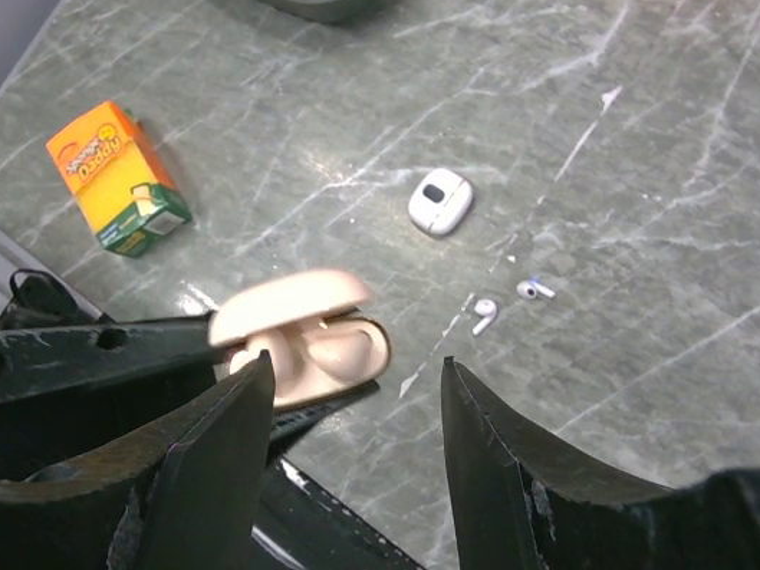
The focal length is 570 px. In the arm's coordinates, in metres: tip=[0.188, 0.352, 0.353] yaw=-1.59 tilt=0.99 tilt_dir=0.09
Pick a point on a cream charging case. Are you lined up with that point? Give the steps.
Cream charging case: at (326, 349)
Spot straight below the gripper: (372, 370)
Error right in the image ≈ -0.013 m
Error up in the image ≈ 0.007 m
Image right, in the arm's axes = (cos(yaw), sin(yaw)) = (cos(-1.59), sin(-1.59)) = (-0.019, -1.000)
Image up, in the arm's axes = (-sin(yaw), cos(yaw)) = (1.000, -0.019)
Move = error right × image right + error up × image up = -0.013 × (-0.019, -1.000) + 0.007 × (1.000, -0.019) = (0.007, 0.013) m
Goal = tip + move = (0.188, 0.352) + (0.007, 0.013) = (0.195, 0.365) m
Distance to move = √(0.007² + 0.013²) = 0.015 m
Lined up (within 0.02 m)? 0.015 < 0.02, so yes
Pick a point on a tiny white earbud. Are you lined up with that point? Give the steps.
Tiny white earbud: at (527, 290)
Spot straight below the gripper: (372, 370)
Error right in the image ≈ 0.077 m
Error up in the image ≈ 0.060 m
Image right, in the arm's axes = (cos(yaw), sin(yaw)) = (cos(-1.59), sin(-1.59)) = (-0.019, -1.000)
Image up, in the arm's axes = (-sin(yaw), cos(yaw)) = (1.000, -0.019)
Move = error right × image right + error up × image up = 0.077 × (-0.019, -1.000) + 0.060 × (1.000, -0.019) = (0.059, -0.078) m
Goal = tip + move = (0.188, 0.352) + (0.059, -0.078) = (0.247, 0.274) m
Distance to move = √(0.059² + (-0.078)²) = 0.098 m
Lined up (within 0.02 m)? 0.098 ≥ 0.02, so no
